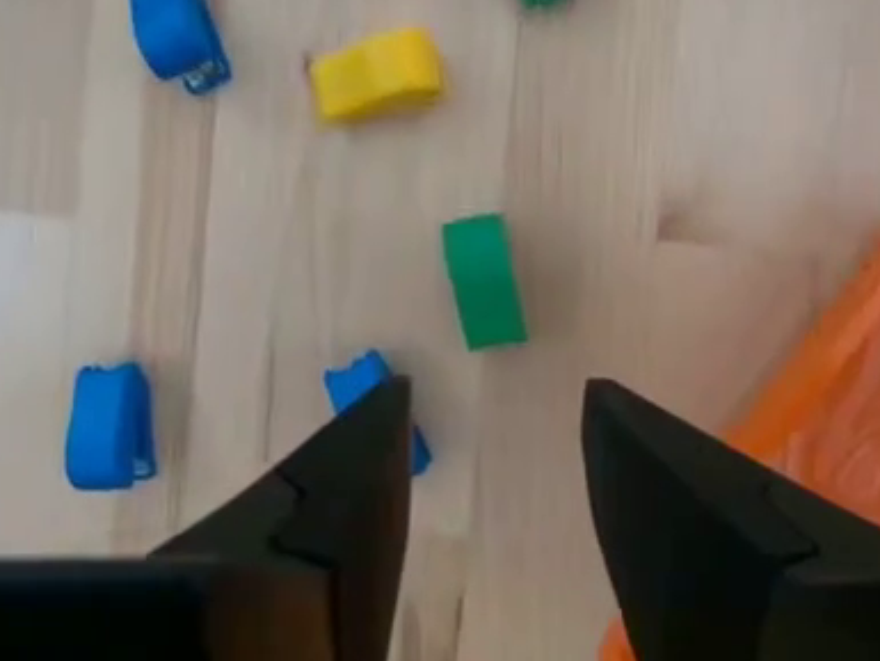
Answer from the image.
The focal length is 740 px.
Query: Is 6 cm more than the distance from the fingertips to the green stapler seen at (485, 282)? Return a boolean.
Result: False
